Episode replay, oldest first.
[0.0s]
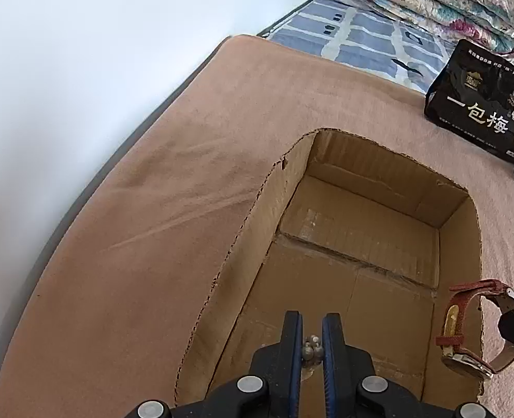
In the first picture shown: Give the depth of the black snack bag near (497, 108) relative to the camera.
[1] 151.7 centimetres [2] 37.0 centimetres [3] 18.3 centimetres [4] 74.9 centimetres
2
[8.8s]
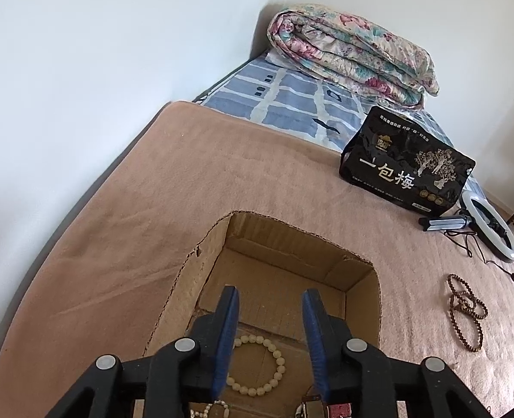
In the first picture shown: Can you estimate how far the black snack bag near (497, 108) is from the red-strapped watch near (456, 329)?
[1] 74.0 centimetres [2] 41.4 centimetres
2
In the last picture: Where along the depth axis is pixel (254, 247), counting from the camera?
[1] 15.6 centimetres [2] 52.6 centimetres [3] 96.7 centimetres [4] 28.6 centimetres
4
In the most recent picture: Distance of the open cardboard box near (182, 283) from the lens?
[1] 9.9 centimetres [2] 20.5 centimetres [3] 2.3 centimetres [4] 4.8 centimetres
2
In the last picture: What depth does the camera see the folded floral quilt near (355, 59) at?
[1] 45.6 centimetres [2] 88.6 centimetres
2
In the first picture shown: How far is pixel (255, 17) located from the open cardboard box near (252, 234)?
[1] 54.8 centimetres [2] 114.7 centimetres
1
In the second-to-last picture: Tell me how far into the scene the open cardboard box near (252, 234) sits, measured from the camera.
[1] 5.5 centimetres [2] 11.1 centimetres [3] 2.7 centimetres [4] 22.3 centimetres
4
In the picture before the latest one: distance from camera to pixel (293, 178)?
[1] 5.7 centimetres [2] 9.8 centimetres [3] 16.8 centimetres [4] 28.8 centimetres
4
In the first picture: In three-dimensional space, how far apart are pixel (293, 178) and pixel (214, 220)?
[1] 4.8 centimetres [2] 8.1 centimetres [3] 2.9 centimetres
2
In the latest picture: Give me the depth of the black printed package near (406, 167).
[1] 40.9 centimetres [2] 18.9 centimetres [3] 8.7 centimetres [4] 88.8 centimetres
1
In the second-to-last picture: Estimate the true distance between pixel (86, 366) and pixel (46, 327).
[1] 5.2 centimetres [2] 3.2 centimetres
1
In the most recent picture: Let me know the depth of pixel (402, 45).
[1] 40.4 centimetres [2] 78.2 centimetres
2
